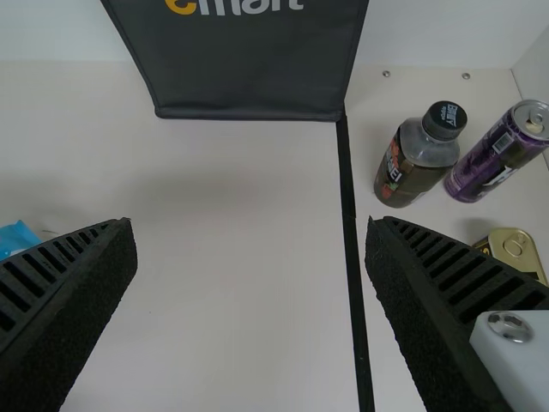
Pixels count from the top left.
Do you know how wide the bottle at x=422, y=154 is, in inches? 3.0 in
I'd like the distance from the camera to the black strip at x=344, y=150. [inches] 20.6 in
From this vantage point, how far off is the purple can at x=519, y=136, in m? 0.361 m
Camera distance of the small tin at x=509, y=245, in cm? 41.3 cm
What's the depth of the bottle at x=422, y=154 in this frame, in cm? 37.0 cm
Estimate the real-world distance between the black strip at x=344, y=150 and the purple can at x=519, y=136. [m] 0.226 m
